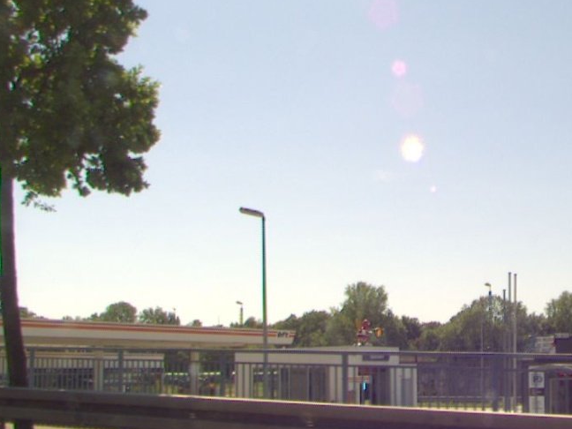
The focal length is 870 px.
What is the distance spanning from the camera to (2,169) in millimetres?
10636

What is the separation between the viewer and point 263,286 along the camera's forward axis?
81.6ft

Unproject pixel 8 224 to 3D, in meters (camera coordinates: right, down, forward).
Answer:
(-3.02, 0.16, 10.60)

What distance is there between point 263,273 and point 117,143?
14445mm

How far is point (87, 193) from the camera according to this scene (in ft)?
38.8

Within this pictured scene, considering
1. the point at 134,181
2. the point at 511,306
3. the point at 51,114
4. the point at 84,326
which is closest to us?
the point at 51,114

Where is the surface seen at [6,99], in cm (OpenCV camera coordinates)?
(-279, -110, 992)

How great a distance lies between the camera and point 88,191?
463 inches

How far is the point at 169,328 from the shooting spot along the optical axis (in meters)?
50.1

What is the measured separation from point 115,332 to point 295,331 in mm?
12933

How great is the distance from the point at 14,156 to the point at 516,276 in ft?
56.2

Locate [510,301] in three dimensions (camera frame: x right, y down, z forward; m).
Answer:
(6.45, 2.37, 24.24)

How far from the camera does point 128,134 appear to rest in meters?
10.8

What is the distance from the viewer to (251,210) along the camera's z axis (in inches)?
994

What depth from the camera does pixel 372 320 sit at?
6098 cm

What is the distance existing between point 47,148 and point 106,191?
1.43 meters

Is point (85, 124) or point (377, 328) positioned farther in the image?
point (377, 328)

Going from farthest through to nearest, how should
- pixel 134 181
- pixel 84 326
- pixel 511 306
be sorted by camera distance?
pixel 84 326
pixel 511 306
pixel 134 181

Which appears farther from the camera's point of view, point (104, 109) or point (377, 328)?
point (377, 328)

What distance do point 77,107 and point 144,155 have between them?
2.78 metres

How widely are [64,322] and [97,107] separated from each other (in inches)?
1471

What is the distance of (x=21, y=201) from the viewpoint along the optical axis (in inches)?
427

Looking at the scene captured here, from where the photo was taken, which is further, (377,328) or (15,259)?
(377,328)
